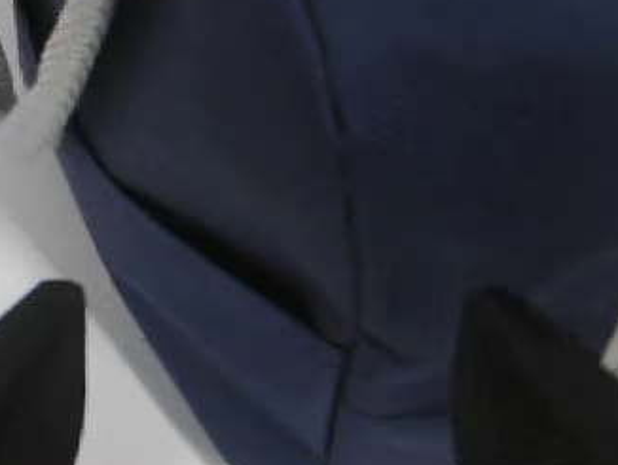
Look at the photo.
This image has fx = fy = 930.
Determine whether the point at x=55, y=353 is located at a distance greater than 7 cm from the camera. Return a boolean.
True
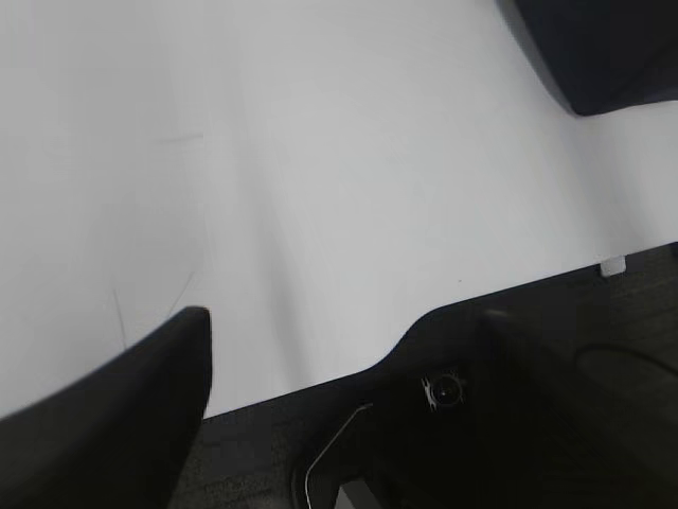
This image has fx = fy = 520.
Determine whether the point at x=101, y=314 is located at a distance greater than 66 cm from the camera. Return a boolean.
False
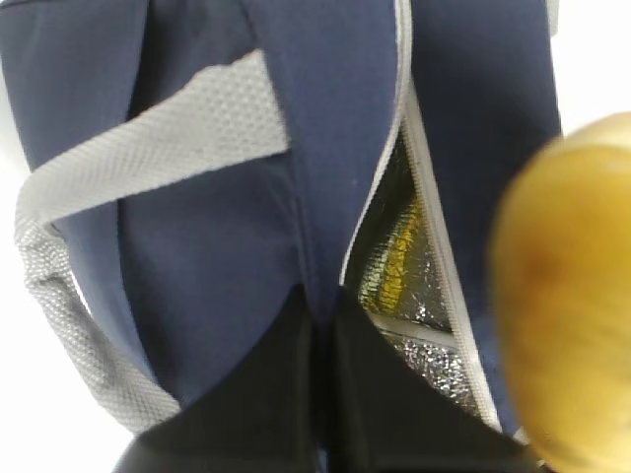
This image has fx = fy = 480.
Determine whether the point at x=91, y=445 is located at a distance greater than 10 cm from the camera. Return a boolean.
True
